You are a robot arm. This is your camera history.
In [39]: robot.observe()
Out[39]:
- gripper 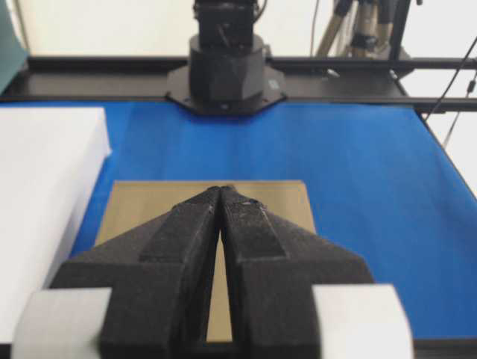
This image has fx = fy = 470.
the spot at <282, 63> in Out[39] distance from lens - 32 inches.
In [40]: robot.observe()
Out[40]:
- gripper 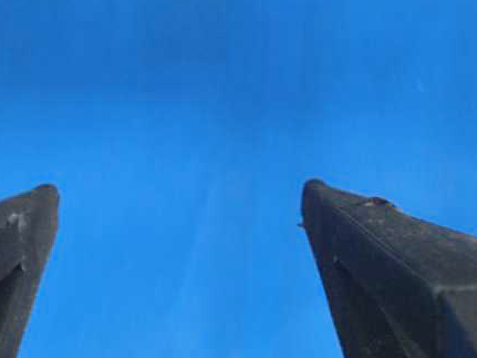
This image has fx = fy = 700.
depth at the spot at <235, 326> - 10 inches.
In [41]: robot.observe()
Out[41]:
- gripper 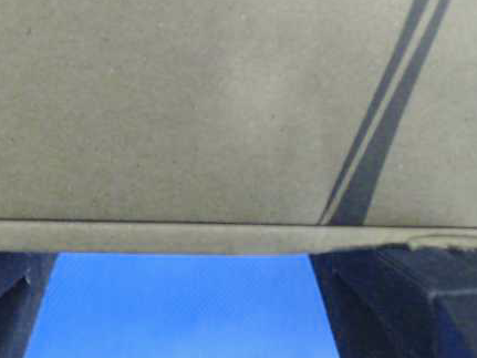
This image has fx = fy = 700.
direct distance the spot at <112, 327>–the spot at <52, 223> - 4 inches.
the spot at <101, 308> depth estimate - 8 inches.
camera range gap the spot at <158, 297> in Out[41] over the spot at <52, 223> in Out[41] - 4 inches.
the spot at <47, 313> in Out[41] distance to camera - 8 inches.
